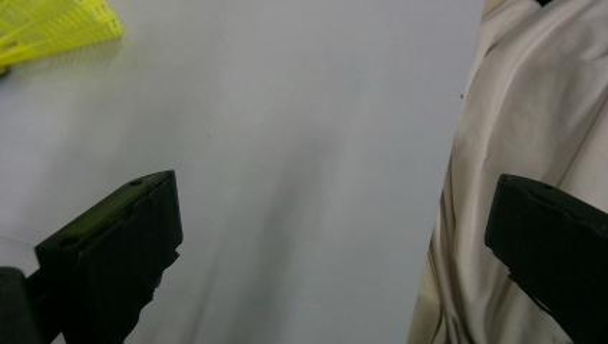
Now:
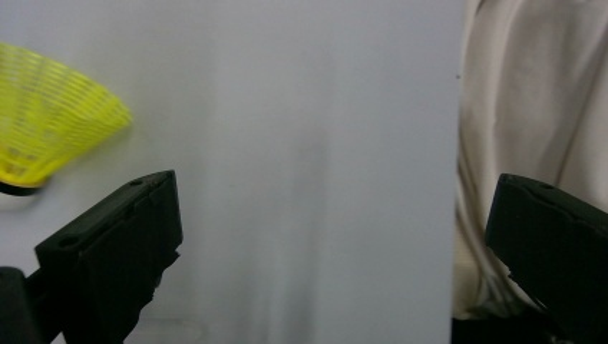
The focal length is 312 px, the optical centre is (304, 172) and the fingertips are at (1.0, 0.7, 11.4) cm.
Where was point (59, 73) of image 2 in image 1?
out of view
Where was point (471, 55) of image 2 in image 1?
[475, 88]
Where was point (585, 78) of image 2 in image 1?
[579, 130]
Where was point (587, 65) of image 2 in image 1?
[582, 118]
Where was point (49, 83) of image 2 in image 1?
out of view
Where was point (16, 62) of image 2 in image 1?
out of view
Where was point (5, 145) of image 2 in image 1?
out of view
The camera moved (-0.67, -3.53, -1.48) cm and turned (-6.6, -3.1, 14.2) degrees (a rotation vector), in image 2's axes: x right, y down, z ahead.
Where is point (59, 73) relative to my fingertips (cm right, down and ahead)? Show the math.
In image 1: out of view, so can't triangulate
Depth by eye ≈ 15.6 cm
Right of the camera ≈ -12.4 cm
Down from the camera ≈ -5.0 cm
Offset = (right, down, depth) - fingertips = (-12.4, -5.0, 15.6) - (1.0, 0.7, 11.4) = (-13.4, -5.7, 4.2) cm
Is that point where the fingertips would close? no
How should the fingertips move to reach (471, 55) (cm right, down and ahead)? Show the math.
In image 1: (475, 88)
Lens distortion: small
Corrected for the turn = (475, 88) rotated by (6.6, 3.1, -14.2) degrees = (473, 0)
Shift in y = 0 - 55 = -55 px
Pixels from centre = 0 - 172 = -172 px
Depth = (focal length × move down - pixels from centre × move ahead) / shift = (312 × (-3.53) - (-172) × (-1.48)) / (-55) = (-1101.36 - 254.56) / (-55) = -1355.92 / (-55) = 24.7 cm
Right of the camera ≈ 13.3 cm
Down from the camera ≈ -9.4 cm
Offset = (right, down, depth) - fingertips = (13.3, -9.4, 24.7) - (1.0, 0.7, 11.4) = (12.3, -10.1, 13.3) cm
Is that point where the fingertips would close? no
